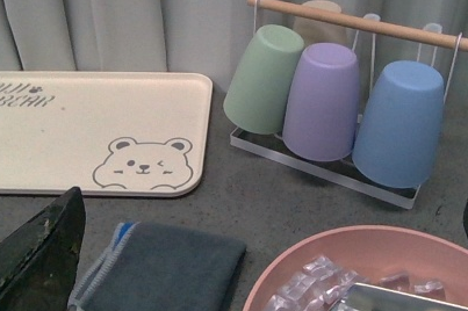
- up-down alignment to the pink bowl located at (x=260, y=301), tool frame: 193 millimeters down.
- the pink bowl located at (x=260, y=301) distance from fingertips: 225 millimeters.
